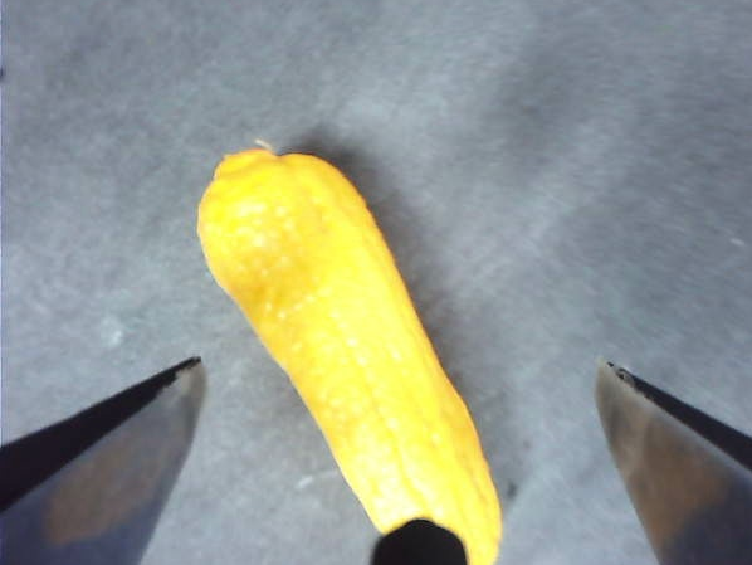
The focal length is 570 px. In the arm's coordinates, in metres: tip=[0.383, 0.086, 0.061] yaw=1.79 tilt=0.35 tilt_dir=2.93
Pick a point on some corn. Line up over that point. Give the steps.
Corn: at (338, 355)
Spot straight below the gripper: (402, 359)
Error right in the image ≈ -0.017 m
Error up in the image ≈ 0.002 m
Image right, in the arm's axes = (cos(yaw), sin(yaw)) = (cos(1.79), sin(1.79)) = (-0.217, 0.976)
Image up, in the arm's axes = (-sin(yaw), cos(yaw)) = (-0.976, -0.217)
Move = error right × image right + error up × image up = -0.017 × (-0.217, 0.976) + 0.002 × (-0.976, -0.217) = (0.002, -0.017) m
New position = tip + move = (0.383, 0.086) + (0.002, -0.017) = (0.385, 0.069) m
Distance to move = √(0.002² + (-0.017)²) = 0.017 m
Already lined up (within 0.02 m)? 0.017 < 0.02, so yes
